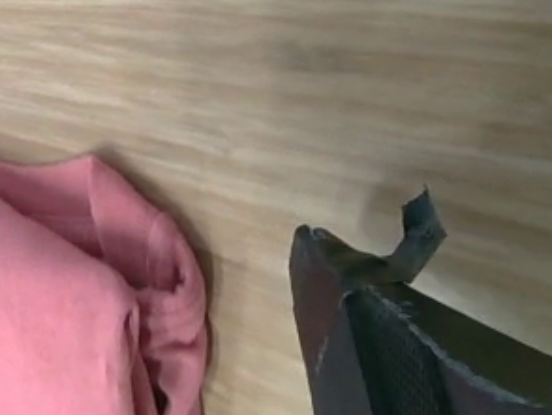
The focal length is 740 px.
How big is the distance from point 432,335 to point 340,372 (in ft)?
0.101

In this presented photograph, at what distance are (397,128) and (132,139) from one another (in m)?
0.081

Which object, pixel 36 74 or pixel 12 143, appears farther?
pixel 12 143

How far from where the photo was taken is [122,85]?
0.632ft

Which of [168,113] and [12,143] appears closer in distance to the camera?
[168,113]

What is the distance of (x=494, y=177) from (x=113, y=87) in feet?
0.343

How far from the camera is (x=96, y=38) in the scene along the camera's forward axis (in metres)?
0.193

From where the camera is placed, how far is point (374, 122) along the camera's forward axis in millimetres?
148

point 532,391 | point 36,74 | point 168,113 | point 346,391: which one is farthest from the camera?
point 36,74

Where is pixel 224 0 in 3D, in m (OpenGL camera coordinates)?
(-0.012, 0.046, -0.162)

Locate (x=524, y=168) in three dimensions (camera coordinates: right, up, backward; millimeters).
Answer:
(41, 7, -133)

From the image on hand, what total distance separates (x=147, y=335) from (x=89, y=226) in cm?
4.3

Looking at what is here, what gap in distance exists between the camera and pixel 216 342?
0.662 ft

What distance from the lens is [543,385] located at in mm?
81

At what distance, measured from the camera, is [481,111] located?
0.134 metres

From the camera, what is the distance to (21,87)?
225mm

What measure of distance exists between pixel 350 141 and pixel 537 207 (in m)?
0.037

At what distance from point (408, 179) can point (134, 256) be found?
8.7cm

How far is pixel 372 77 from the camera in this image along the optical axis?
145mm

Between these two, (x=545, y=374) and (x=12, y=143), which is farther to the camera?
(x=12, y=143)

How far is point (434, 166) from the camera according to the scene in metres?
0.143

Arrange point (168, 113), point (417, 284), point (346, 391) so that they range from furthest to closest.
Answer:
point (168, 113) → point (417, 284) → point (346, 391)

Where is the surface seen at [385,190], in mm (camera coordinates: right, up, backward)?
(21, 4, -152)
